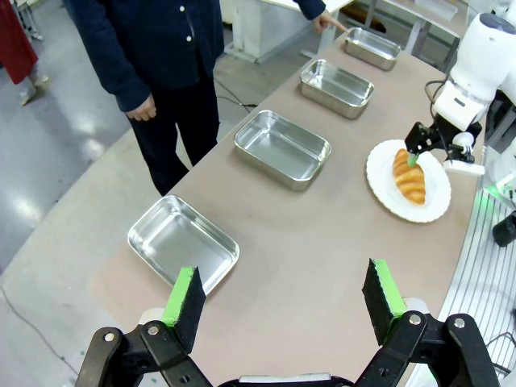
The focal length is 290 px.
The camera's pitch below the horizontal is 60 deg.
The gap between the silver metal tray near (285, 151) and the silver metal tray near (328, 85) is 13.2 cm.
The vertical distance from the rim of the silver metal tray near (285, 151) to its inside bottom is 4.1 cm.
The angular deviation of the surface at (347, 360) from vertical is 90 deg.
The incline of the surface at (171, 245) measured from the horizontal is 7 deg.
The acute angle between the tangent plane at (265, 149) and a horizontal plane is 5 deg.
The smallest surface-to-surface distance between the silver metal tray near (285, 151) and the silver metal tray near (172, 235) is 15.0 cm.
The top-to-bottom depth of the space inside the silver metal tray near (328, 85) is 4.7 cm.
